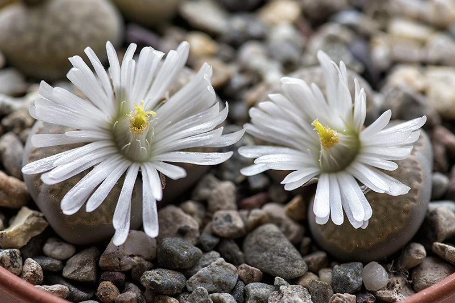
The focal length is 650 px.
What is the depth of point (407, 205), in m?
0.104
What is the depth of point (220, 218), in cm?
11.1
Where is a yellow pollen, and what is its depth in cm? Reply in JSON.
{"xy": [139, 119], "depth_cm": 10.5}
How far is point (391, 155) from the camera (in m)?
0.102
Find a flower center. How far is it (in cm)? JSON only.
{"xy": [135, 133], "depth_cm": 10.4}
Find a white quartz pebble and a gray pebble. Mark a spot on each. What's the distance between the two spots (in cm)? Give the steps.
White quartz pebble: at (375, 276), depth: about 10.2 cm
Gray pebble: at (273, 253), depth: about 10.7 cm
Gap in the image plane: about 1.6 cm
Depth gap = 10.7 - 10.2 = 0.5 cm
Total distance = sqrt(gap in the image plane^2 + depth gap^2) = sqrt(1.6^2 + 0.5^2) = 1.7 cm
